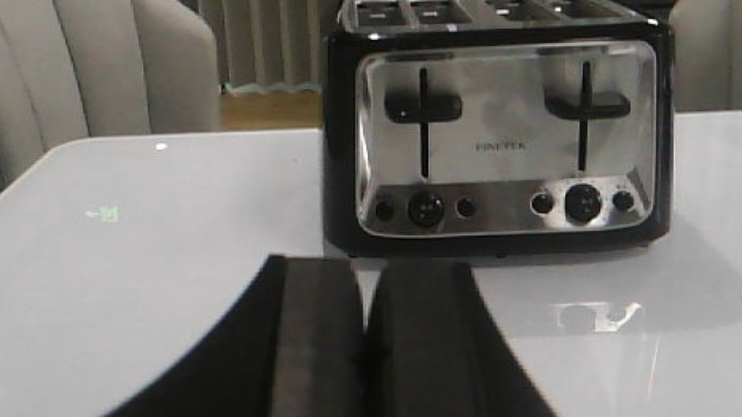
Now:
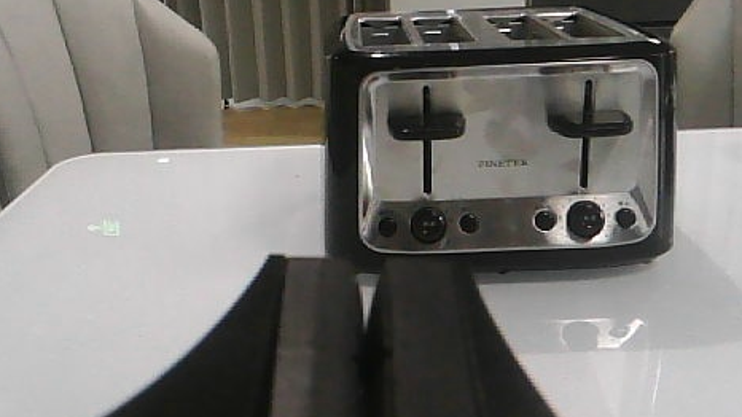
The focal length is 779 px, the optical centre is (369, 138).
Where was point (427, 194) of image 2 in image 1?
[424, 178]
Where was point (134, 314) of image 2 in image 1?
[131, 299]
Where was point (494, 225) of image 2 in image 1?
[492, 208]
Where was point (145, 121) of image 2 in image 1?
[142, 106]
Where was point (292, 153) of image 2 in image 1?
[289, 137]
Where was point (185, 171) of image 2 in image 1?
[182, 155]
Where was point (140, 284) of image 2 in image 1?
[138, 269]
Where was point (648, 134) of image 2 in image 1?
[646, 116]
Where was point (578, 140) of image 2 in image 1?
[576, 123]
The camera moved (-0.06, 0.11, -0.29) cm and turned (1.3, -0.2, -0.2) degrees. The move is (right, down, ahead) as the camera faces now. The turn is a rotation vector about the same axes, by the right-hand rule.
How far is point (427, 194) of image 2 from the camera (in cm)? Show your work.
In image 1: (424, 178)
Lens distortion: small
With the camera's turn undone = (424, 178) rotated by (-1.3, 0.2, 0.2) degrees = (427, 196)
Shift in y = 196 - 194 = 2 px, too small to triangulate
Depth by eye ≈ 57.3 cm
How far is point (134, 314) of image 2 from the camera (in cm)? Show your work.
In image 1: (131, 299)
Lens distortion: small
With the camera's turn undone = (131, 299) rotated by (-1.3, 0.2, 0.2) degrees = (132, 317)
Shift in y = 317 - 314 = 3 px, too small to triangulate
Depth by eye ≈ 55.5 cm
